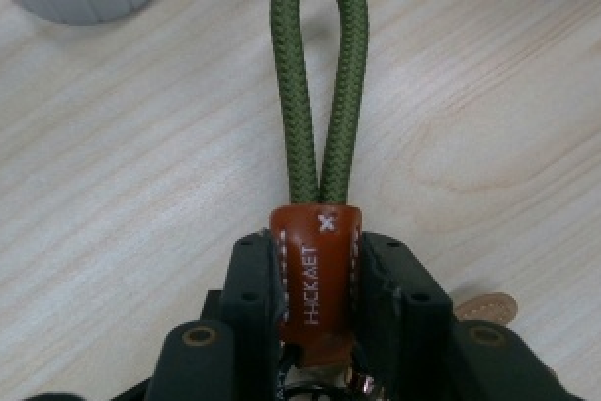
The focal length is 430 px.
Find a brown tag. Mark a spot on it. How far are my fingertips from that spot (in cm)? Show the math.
Where the fingertips would meet: pixel (319, 265), depth ≈ 11.4 cm
Brown tag: pixel (315, 230), depth ≈ 8.7 cm
Ahead = object depth - fingertip depth = 8.7 - 11.4 = -2.7 cm
Right of the fingertips ≈ -0.3 cm
Down from the fingertips ≈ -0.9 cm
Distance = √(ahead² + right² + down²) = √((-2.7)² + (-0.3)² + (-0.9)²) = 2.9 cm
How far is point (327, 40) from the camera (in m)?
0.129
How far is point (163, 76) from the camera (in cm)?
12.6
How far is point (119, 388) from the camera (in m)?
0.120
